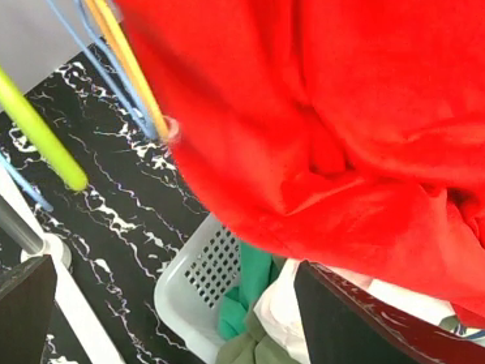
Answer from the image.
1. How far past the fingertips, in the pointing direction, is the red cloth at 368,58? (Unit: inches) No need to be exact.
Around 6 inches forward.
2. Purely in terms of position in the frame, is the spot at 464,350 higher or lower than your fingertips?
The spot at 464,350 is lower in the frame.
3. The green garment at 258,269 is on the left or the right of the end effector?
It's right for the green garment at 258,269.
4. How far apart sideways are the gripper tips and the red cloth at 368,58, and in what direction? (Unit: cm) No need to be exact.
My estimate is 10 centimetres to the right.
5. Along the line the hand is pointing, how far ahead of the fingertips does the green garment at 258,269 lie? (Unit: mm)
That'd be 200 millimetres.
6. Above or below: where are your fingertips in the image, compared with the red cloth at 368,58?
In the image, the fingertips are below the red cloth at 368,58.
